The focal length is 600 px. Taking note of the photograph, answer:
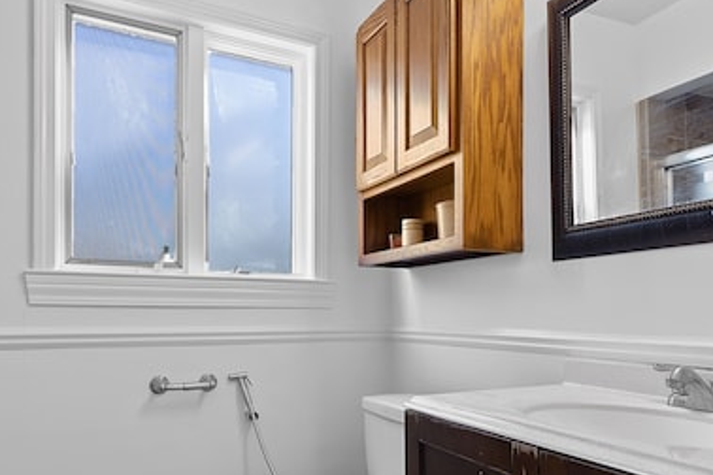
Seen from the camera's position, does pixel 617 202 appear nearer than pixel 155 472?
Yes

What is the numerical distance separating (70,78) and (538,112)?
56.2 inches

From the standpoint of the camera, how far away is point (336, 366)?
7.21 ft

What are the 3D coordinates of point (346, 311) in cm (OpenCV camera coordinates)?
(-4, 28, 225)

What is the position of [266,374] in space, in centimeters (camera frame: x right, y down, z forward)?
(-31, 48, 205)

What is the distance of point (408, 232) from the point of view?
190 cm

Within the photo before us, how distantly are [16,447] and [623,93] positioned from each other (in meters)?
1.84

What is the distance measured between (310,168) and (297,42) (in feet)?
1.48

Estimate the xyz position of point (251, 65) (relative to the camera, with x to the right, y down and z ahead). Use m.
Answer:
(-0.38, -0.62, 2.30)

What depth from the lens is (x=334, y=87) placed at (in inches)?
91.8

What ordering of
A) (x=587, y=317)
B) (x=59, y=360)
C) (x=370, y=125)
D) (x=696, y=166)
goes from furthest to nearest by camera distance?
(x=370, y=125), (x=59, y=360), (x=587, y=317), (x=696, y=166)

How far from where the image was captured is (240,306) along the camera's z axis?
2.04m

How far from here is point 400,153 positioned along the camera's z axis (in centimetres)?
187

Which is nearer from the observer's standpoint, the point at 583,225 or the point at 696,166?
the point at 696,166

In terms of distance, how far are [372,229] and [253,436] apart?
2.73ft

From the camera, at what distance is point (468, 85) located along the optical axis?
5.37 feet

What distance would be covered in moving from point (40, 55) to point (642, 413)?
1845mm

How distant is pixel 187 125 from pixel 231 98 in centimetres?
22

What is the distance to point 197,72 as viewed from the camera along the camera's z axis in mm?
2128

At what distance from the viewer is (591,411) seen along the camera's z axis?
1183 millimetres

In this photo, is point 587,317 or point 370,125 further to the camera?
point 370,125

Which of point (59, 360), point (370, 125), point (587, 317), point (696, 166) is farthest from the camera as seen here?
point (370, 125)

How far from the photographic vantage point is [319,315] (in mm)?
2188
